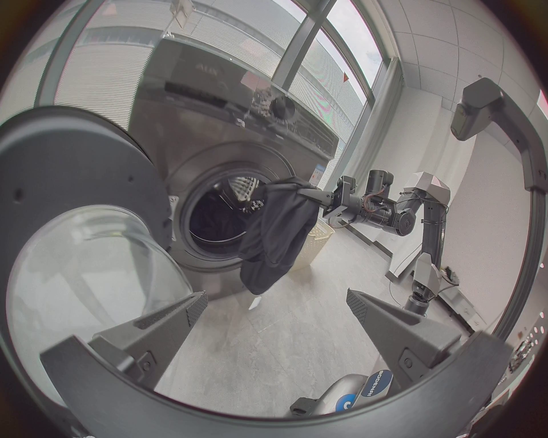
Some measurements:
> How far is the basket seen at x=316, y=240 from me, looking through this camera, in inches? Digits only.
36.4
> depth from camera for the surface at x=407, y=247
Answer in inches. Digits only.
58.9
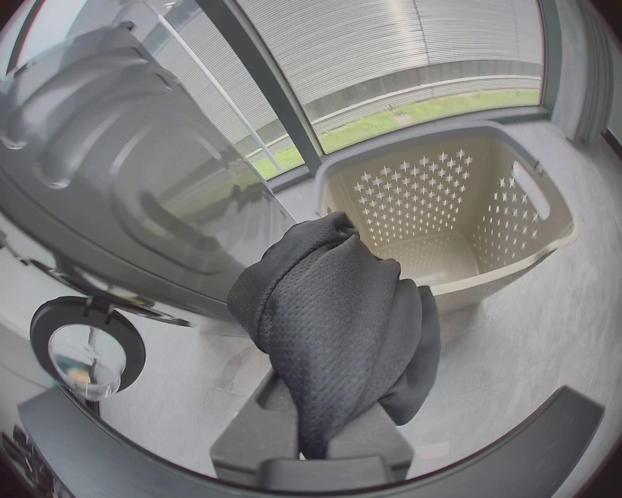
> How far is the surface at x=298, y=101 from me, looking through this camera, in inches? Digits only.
23.7
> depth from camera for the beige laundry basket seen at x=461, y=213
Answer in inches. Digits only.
15.6
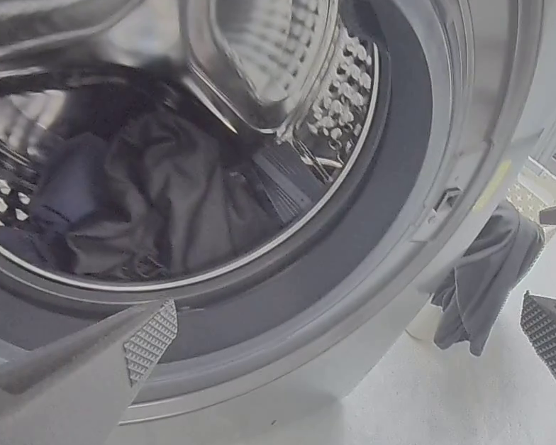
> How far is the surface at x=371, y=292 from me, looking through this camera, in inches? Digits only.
13.2
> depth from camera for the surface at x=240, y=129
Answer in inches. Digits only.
19.8
